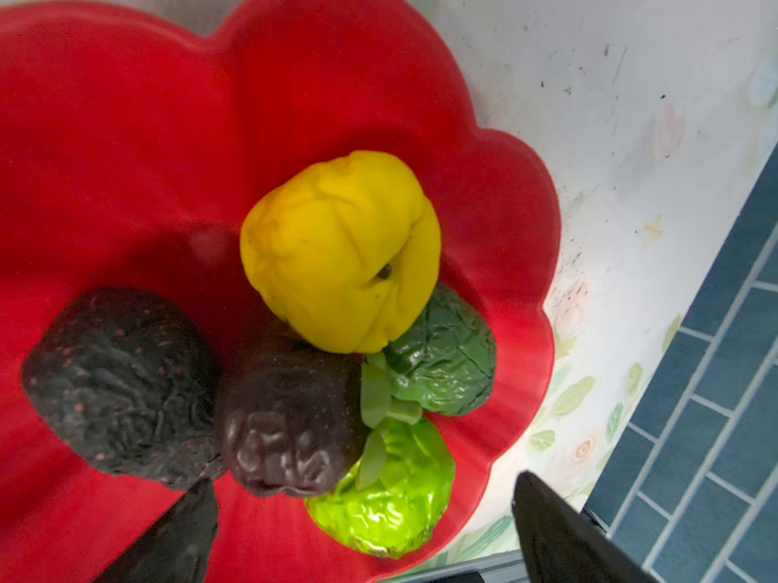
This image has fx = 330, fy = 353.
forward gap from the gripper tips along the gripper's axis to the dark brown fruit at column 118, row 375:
1.4 cm.
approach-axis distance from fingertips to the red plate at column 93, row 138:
3.9 cm.
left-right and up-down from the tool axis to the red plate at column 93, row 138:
7.3 cm left and 8.5 cm up.
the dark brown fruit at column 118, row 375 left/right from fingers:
6.8 cm left.
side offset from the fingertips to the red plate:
7.3 cm left.
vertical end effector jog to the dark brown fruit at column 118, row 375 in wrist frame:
2.8 cm up.
